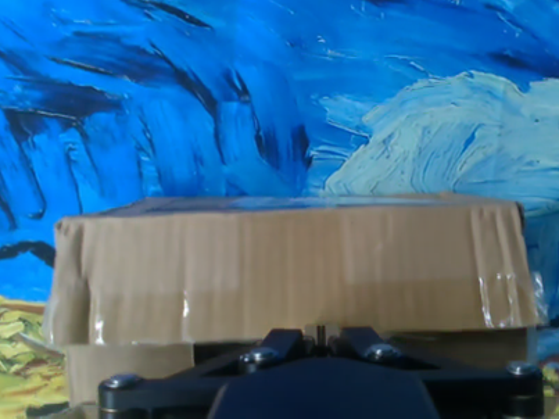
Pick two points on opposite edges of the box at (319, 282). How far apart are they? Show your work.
Actual span ≈ 20.7 cm
Endpoints: (48, 306), (527, 265)
Apparent span = √((527 − 48)² + (306 − 265)²) = 481 px
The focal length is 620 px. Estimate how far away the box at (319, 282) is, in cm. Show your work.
Distance from the camera = focal length × actual span ÷ apparent span = 620 × 20.7 ÷ 481 = 26.7 cm
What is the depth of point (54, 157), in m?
0.420
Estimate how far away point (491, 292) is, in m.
0.267
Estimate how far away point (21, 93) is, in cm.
42.0
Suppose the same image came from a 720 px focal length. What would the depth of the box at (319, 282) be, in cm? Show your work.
Distance from the camera = focal length × actual span ÷ apparent span = 720 × 20.7 ÷ 481 = 31.0 cm
